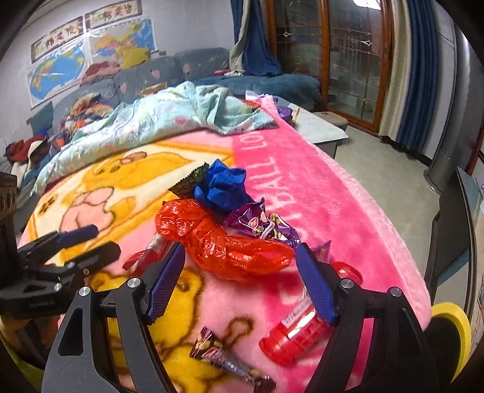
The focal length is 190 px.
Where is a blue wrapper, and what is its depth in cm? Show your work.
Position in the image: (222, 187)
Edge pixels: (204, 175), (247, 203)
Size in the image = sqrt((247 - 204)**2 + (203 - 175)**2) = 51 px
Real size ~ 5.6 cm
Distance from the camera = focal length * real size / size in the image = 190 * 5.6 / 51 = 20.9 cm
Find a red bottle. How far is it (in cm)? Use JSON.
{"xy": [299, 329], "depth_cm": 10.5}
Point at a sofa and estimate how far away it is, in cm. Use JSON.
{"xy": [169, 72], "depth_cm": 196.1}
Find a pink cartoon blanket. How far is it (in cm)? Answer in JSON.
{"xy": [318, 193], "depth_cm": 24.7}
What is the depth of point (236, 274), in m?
0.14
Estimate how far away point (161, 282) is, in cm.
8.0
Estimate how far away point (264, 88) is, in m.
1.41
